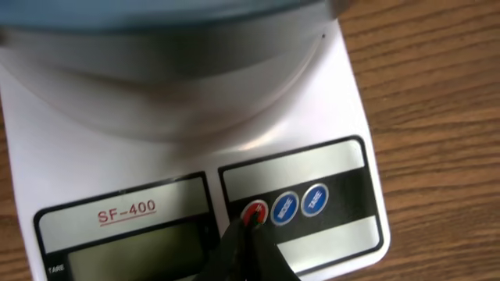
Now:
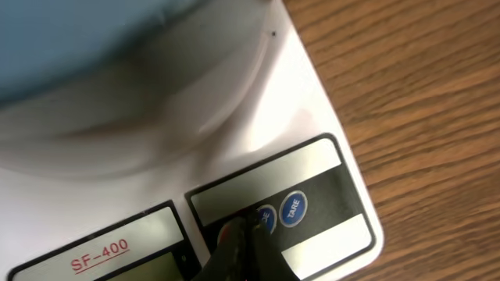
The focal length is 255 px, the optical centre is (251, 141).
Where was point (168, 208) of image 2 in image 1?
[200, 179]
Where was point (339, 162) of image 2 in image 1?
[363, 164]
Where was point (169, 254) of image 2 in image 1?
[193, 222]
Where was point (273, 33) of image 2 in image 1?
[323, 36]
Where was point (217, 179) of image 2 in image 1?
[250, 160]
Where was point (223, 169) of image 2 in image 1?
[256, 151]
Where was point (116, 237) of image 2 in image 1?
[145, 197]
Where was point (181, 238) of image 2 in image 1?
[207, 210]
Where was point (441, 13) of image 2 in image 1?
[468, 49]
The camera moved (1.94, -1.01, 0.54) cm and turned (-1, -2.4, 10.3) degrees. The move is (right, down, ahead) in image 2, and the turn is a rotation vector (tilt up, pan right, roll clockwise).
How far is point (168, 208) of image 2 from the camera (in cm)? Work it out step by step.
Same point in image 1: (200, 179)
Lens distortion: small
Corrected for the turn = (200, 179) rotated by (1, 2.4, -10.3) degrees = (218, 182)
Shift in x = 218 - 168 = 50 px
Pixels from centre = 218 - 251 = -33 px
Depth = (focal length * move right - pixels from centre * move ahead) / shift = (255 * 1.94 - (-33) * 0.54) / 50 = (494.7 - (-17.82)) / 50 = 512.52 / 50 = 10.3 cm
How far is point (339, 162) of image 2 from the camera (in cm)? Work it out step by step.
Same point in image 1: (363, 164)
Lens distortion: small
Corrected for the turn = (363, 164) rotated by (1, 2.4, -10.3) degrees = (378, 138)
Shift in x = 378 - 339 = 39 px
Pixels from centre = 378 - 251 = 127 px
Depth = (focal length * move right - pixels from centre * move ahead) / shift = (255 * 1.94 - 127 * 0.54) / 39 = (494.7 - 68.58) / 39 = 426.12 / 39 = 10.9 cm
